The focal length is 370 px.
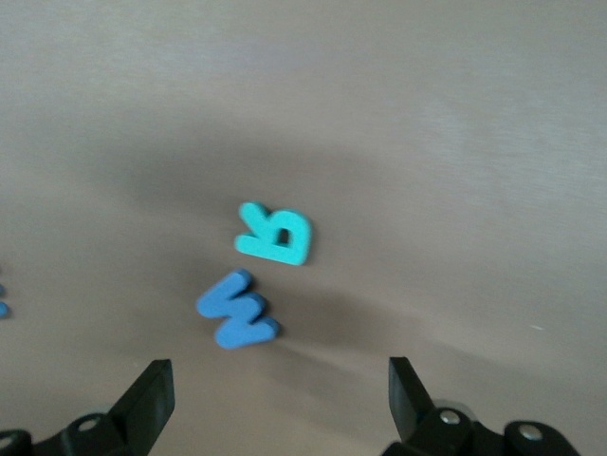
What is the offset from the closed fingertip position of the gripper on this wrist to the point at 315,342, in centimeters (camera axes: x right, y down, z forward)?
(1.6, -0.1, 2.7)

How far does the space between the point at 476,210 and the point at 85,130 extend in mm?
197

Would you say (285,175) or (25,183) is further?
(25,183)

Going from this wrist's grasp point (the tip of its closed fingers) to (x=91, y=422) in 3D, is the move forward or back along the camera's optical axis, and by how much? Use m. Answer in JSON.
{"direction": "back", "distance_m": 0.061}

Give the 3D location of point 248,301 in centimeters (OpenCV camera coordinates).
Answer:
(-2.8, 3.6, 18.4)

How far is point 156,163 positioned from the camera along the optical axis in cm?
18.5

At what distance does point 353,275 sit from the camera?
0.181 m

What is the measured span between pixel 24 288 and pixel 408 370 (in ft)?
0.715

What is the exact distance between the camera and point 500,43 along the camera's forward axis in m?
0.152

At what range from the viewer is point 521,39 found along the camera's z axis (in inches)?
5.94

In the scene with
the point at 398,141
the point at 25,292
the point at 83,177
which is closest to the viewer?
the point at 398,141

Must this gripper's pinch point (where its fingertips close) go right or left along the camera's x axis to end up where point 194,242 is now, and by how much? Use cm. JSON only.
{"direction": "left", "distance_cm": 4.7}

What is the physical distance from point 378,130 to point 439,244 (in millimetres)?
60

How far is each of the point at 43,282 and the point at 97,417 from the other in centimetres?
14.0

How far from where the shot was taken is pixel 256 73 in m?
0.169

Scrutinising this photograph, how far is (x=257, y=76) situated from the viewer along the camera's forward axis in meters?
0.170

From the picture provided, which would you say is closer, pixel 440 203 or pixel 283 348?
pixel 440 203

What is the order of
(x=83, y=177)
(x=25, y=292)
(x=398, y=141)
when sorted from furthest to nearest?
1. (x=25, y=292)
2. (x=83, y=177)
3. (x=398, y=141)

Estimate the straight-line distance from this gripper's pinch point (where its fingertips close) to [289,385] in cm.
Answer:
4.2

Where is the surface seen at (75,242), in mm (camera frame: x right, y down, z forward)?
(-127, 7, 201)

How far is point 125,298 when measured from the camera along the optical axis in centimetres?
20.3

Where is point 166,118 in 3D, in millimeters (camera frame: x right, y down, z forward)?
(-69, -55, 180)

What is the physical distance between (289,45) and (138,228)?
119 mm

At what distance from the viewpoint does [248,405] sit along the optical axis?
0.205m

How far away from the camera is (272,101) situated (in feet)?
0.560

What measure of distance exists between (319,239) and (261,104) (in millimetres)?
70

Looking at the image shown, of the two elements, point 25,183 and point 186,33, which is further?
point 25,183
